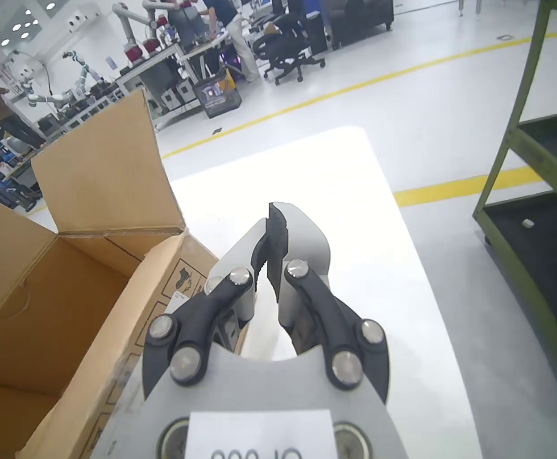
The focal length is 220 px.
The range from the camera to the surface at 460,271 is 76 cm.
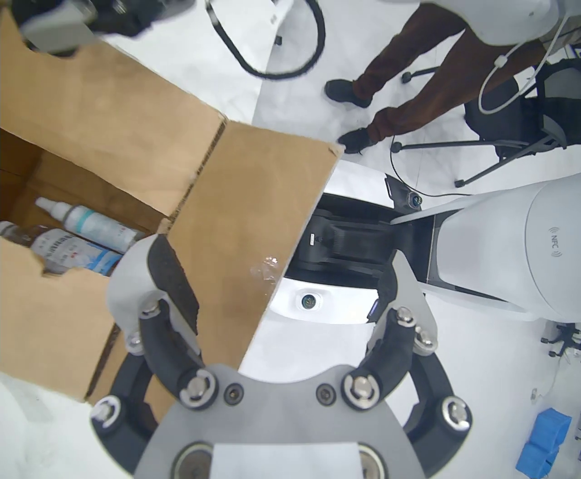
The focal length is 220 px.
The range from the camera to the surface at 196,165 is 23 cm.
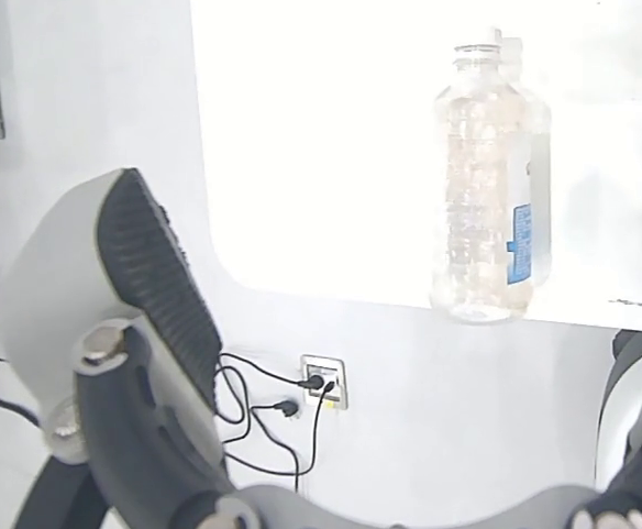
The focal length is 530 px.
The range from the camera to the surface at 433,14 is 34 cm.
